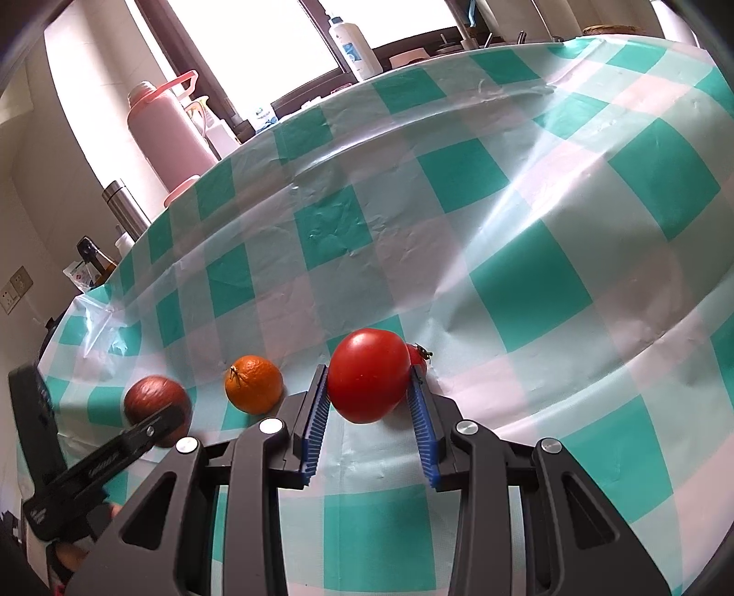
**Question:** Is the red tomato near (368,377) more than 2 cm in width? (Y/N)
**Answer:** Y

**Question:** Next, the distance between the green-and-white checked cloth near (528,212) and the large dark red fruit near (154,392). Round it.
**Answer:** 30 cm

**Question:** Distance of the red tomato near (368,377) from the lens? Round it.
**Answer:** 10 cm

